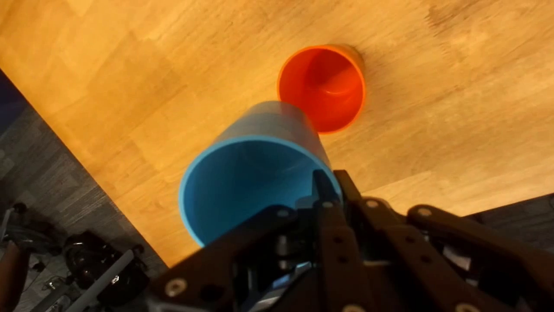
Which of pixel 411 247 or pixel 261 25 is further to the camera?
pixel 261 25

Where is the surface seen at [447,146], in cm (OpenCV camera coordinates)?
(17.9, -1.2, 33.6)

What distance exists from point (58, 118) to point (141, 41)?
0.814 ft

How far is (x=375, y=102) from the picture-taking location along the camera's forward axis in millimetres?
342

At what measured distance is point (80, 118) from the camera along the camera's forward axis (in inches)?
20.43

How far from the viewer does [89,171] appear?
0.57m

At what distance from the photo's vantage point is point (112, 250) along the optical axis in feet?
7.01

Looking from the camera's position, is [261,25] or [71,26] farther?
[71,26]

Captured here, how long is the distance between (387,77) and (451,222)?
241 mm

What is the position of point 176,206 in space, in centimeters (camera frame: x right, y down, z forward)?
(-17.2, 8.4, 53.8)

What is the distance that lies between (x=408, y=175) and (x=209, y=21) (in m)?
0.29

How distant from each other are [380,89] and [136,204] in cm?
46.1

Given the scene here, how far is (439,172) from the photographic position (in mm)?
352

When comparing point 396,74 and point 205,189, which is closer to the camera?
point 205,189

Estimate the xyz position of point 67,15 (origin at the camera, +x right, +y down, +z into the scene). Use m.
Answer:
(-0.287, -0.193, 0.433)

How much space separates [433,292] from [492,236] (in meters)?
0.05

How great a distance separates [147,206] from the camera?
1.851ft

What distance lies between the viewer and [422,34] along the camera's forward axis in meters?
0.30

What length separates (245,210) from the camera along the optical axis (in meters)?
0.20

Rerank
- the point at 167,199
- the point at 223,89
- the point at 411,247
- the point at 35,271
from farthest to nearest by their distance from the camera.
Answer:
the point at 35,271, the point at 167,199, the point at 223,89, the point at 411,247

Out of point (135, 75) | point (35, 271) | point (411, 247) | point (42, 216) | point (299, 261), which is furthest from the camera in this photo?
point (35, 271)

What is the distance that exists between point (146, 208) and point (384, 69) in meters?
0.46

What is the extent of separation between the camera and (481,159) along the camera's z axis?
0.33 metres
